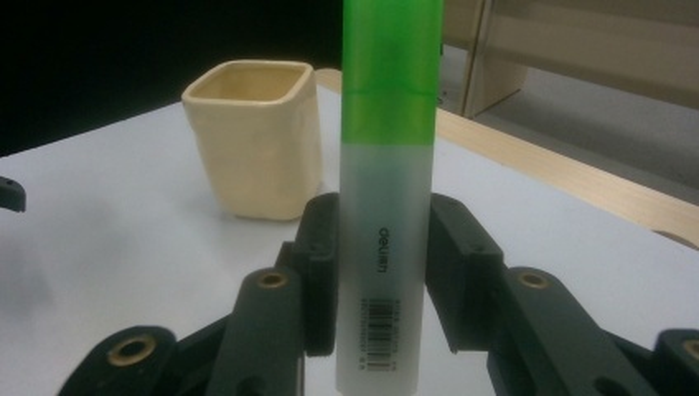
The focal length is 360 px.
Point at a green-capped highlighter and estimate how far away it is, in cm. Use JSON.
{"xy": [391, 43], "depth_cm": 7.9}
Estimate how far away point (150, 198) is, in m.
0.350
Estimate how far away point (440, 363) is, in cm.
22.1
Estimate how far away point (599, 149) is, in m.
1.612
